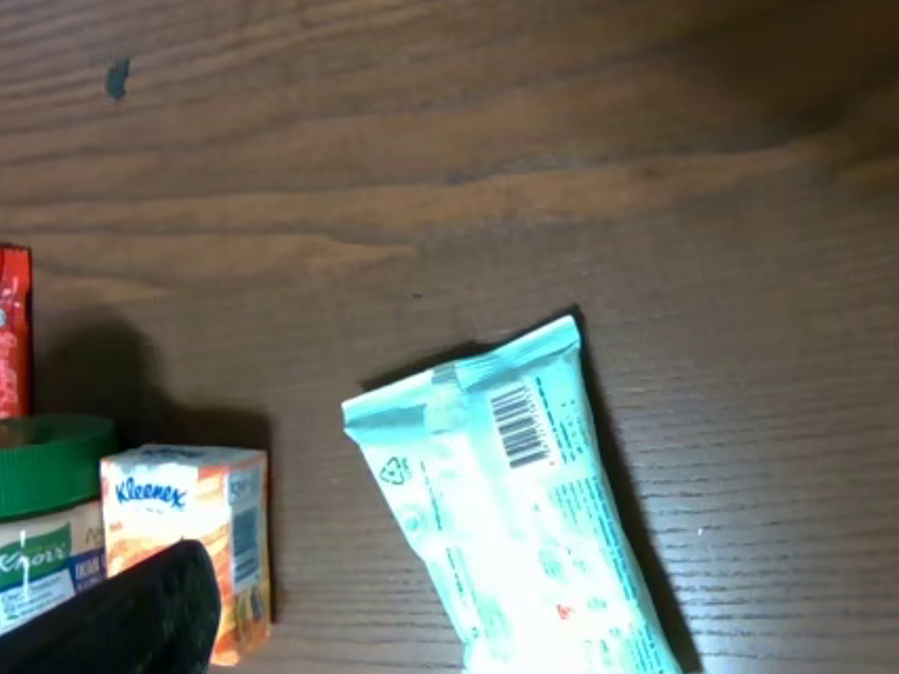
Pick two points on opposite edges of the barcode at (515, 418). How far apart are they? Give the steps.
Real size ~ 2.4 cm
Edge pixels: (507, 390), (530, 464)
Apparent size = sqrt((530 - 507)**2 + (464 - 390)**2) = 77 px
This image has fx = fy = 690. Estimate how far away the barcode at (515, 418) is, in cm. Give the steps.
Distance = focal length * real size / apparent size = 690 * 2.4 / 77 = 21.5 cm
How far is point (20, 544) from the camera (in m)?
0.224
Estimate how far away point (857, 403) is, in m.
0.205
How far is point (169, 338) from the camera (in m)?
0.262
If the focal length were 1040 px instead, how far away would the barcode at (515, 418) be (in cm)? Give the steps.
Distance = focal length * real size / apparent size = 1040 * 2.4 / 77 = 32.4 cm
